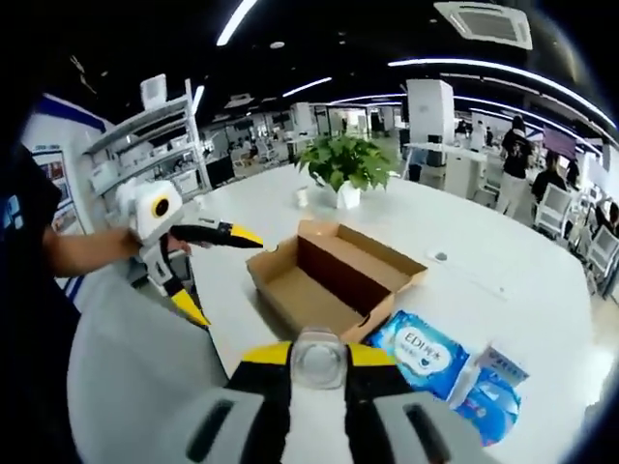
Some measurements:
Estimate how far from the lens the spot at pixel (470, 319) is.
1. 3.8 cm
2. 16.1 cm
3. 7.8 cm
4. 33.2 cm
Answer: 4
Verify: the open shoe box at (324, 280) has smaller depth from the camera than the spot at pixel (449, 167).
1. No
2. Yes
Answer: 2
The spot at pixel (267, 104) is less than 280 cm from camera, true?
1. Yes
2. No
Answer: 2
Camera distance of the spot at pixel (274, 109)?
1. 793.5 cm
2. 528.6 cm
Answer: 2
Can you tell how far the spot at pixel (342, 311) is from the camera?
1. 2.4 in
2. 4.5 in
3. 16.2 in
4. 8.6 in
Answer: 3
